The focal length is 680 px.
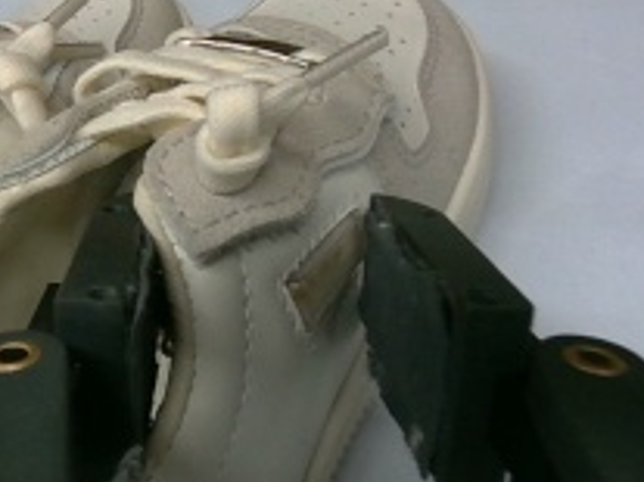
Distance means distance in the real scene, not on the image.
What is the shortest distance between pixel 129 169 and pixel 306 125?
31 millimetres

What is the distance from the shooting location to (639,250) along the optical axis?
146 millimetres

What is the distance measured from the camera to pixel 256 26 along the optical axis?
0.132 m

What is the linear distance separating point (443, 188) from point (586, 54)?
0.082 metres

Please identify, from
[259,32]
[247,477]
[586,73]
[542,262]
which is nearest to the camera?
[247,477]

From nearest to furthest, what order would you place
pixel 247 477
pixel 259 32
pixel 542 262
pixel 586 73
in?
pixel 247 477
pixel 259 32
pixel 542 262
pixel 586 73

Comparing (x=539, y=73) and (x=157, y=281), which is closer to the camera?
(x=157, y=281)

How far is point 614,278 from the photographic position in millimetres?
143

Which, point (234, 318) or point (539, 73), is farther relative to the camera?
point (539, 73)

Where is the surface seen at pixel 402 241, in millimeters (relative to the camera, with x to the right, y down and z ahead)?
(9, 0, 84)

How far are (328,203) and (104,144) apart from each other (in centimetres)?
3.4

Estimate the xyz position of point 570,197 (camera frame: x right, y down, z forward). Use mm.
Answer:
(52, -10, 156)

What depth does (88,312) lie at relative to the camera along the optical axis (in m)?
0.066

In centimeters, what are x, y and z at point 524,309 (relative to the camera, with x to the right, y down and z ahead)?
(1.9, 0.7, 7.1)

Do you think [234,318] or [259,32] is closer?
[234,318]

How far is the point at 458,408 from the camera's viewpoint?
7.3 centimetres

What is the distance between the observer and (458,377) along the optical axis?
0.072 meters

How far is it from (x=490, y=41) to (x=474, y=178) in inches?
2.88

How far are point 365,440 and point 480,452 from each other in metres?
0.046

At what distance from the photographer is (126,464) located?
0.243 ft

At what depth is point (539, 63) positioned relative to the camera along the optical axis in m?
0.181

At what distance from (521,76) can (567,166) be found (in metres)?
0.031

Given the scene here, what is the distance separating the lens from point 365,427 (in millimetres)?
119
